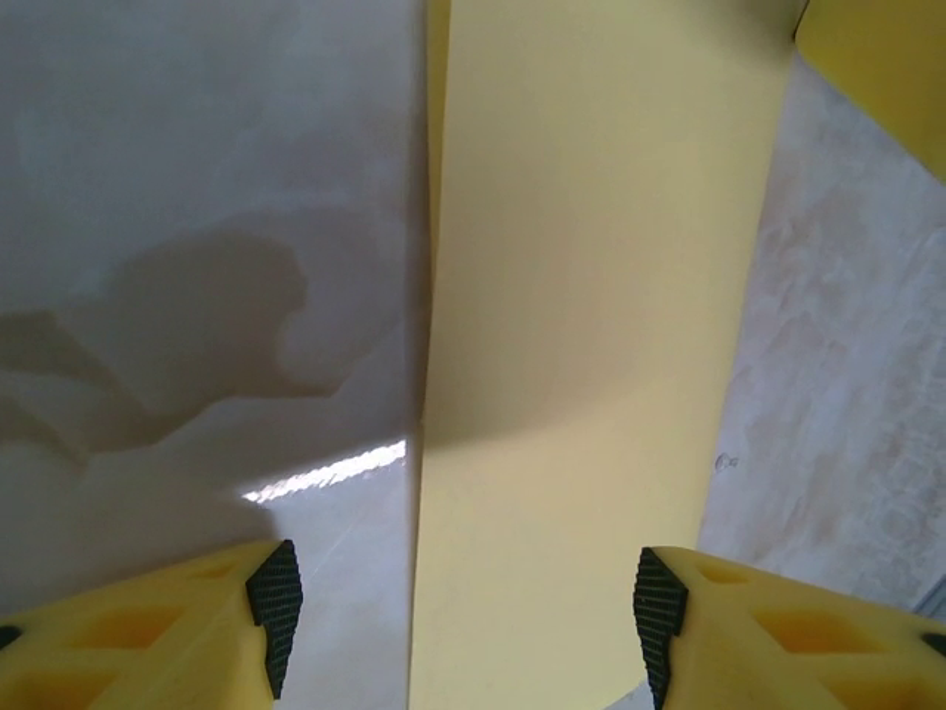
State the up/down offset of the yellow paper near (609, 124) from the gripper's pointing line in the end effector's frame. A rough figure will do. Use a full sentence.
In the wrist camera image, the vertical offset of the yellow paper near (609, 124) from the gripper's pointing line is 6 centimetres up.
Looking at the image, does the yellow paper near (609, 124) sit to the right of the end effector? Write 1 for yes and 0 for no.
1
Going 2 centimetres along the direction the fingers point: short of the yellow paper near (609, 124) still? Write 1 for yes and 0 for no.
1
